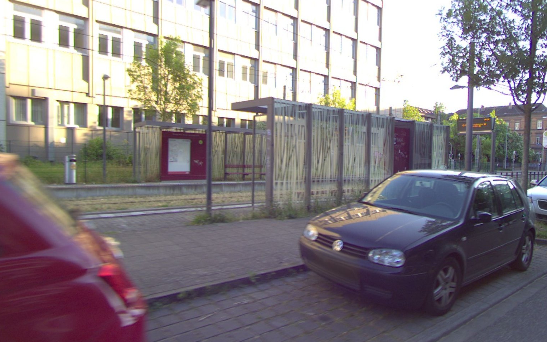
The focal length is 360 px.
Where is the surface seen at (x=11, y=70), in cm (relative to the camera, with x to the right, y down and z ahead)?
(-1510, -560, 2149)

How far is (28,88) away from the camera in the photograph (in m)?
22.0

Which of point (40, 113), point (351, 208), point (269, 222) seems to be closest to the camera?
point (351, 208)

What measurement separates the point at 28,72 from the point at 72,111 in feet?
9.96

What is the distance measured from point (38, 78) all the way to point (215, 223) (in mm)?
20834

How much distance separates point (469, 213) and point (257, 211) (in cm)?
488

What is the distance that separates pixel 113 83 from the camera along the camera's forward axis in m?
24.7

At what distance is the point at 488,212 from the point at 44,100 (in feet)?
83.2

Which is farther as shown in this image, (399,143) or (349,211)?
(399,143)

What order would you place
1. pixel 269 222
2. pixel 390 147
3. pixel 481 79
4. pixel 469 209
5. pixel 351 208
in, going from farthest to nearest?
pixel 390 147 → pixel 481 79 → pixel 269 222 → pixel 351 208 → pixel 469 209

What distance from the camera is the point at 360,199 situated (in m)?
5.05

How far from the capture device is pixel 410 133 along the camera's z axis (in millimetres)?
11865

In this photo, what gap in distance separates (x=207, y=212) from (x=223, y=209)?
1.45 m

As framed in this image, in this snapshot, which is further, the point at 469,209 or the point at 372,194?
the point at 372,194

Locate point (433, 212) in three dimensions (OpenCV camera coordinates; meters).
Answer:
(1.87, 0.47, 4.05)

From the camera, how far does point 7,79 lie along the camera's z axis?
21330 millimetres

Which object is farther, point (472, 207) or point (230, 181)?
point (230, 181)

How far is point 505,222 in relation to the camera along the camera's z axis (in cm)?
436

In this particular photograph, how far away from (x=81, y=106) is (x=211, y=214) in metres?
20.7

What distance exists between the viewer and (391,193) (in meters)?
4.72

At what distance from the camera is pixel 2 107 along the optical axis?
19040 millimetres

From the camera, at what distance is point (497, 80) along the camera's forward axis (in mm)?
9065

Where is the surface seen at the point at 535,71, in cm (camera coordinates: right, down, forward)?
(571, -208, 740)
